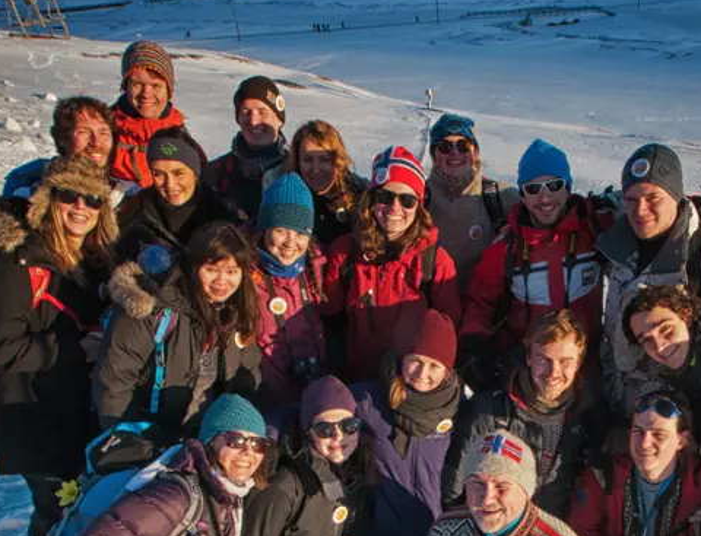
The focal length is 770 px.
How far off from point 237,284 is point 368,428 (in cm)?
75

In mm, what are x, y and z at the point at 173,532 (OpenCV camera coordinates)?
(-559, 832, 2352)

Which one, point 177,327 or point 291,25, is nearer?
point 177,327

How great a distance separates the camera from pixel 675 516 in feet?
8.60

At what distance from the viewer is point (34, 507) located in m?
3.47

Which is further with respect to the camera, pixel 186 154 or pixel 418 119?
pixel 418 119

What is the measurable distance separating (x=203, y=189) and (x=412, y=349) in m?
1.54

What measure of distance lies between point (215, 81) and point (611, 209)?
45.6 feet

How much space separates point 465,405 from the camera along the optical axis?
9.87 feet

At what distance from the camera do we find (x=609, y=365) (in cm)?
326

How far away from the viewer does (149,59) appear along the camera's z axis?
4.56 metres

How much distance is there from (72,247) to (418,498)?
172cm

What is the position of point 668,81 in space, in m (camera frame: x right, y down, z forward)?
(7.28, -4.26, 18.20)

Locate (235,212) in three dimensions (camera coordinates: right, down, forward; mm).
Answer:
(-564, -269, 3790)

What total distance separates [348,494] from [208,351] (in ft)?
2.56

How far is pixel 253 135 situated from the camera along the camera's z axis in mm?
4324

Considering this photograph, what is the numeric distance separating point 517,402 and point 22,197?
215cm

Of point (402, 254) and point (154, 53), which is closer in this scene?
point (402, 254)

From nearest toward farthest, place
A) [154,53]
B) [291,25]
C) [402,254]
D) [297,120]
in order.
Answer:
[402,254] < [154,53] < [297,120] < [291,25]

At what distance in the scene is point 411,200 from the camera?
3.30 meters

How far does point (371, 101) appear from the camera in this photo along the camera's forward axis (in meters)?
15.6

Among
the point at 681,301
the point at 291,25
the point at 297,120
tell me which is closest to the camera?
the point at 681,301

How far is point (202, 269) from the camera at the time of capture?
2.91 m
